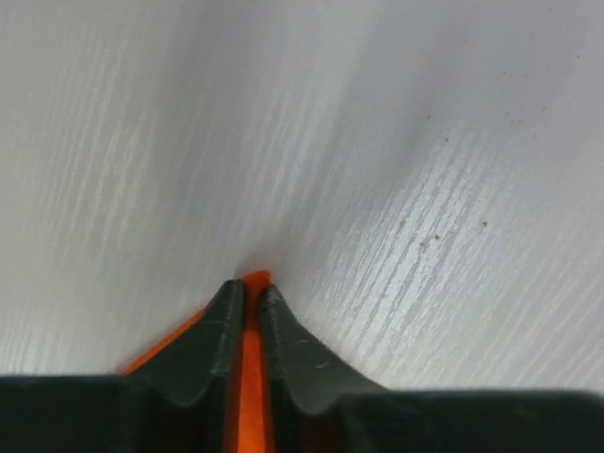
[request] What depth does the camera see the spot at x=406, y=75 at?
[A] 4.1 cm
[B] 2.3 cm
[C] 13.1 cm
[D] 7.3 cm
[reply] C
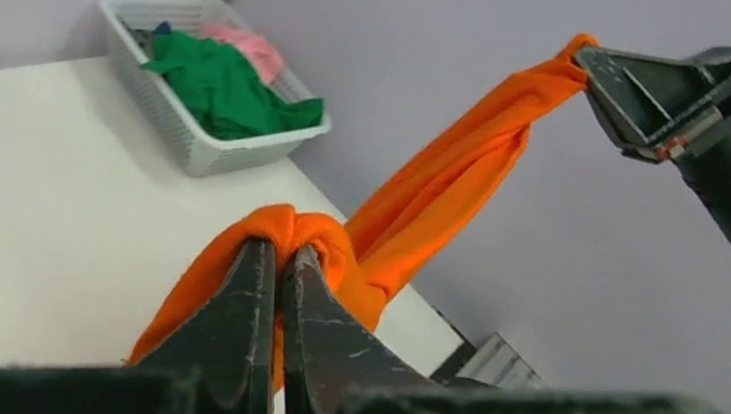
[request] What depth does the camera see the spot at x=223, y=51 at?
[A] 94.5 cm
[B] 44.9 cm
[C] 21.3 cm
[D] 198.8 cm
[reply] A
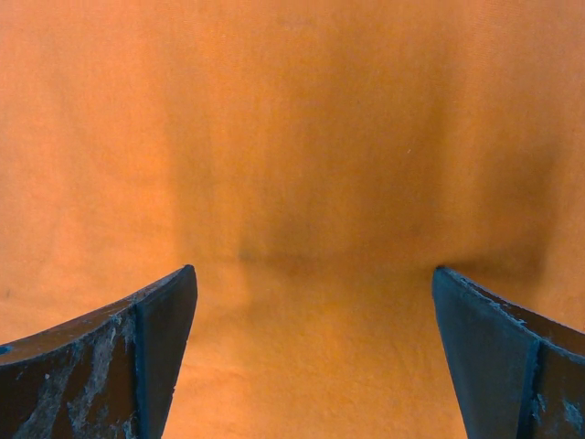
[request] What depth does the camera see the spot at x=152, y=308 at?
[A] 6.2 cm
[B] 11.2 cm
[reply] B
